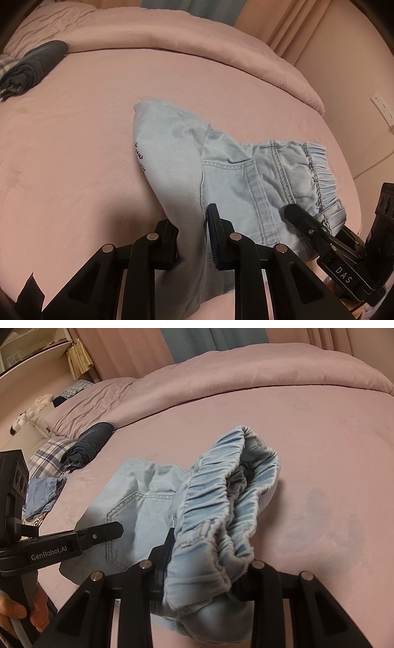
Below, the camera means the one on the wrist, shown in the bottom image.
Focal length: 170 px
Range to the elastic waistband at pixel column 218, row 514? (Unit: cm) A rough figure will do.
8 centimetres
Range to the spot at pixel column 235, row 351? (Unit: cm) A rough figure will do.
71 centimetres
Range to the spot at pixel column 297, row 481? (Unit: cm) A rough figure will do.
17 centimetres
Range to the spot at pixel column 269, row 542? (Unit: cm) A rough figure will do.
14 centimetres
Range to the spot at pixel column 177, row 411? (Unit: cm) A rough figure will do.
49 centimetres
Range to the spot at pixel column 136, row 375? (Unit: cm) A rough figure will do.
113 centimetres
